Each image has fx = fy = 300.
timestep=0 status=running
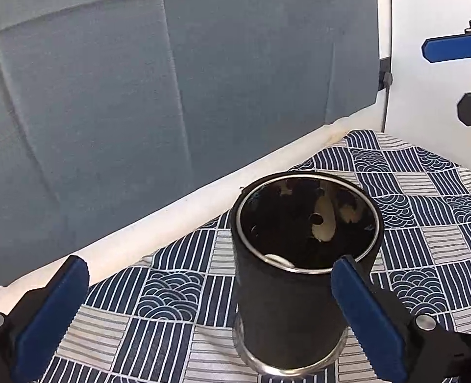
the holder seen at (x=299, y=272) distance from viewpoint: 160 mm
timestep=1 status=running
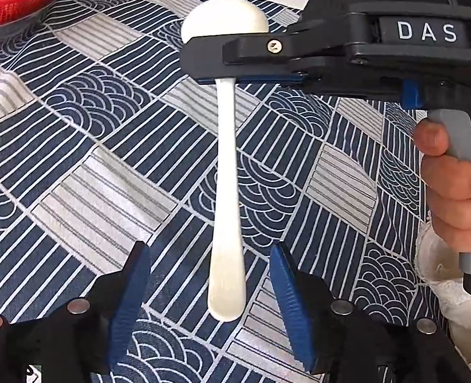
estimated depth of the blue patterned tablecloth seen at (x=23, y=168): 170 mm
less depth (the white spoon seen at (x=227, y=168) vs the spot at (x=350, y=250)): the white spoon seen at (x=227, y=168)
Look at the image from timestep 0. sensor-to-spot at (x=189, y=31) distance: 346 mm
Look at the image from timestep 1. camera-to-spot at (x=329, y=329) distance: 77 mm
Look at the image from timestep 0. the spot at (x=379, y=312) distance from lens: 79 mm
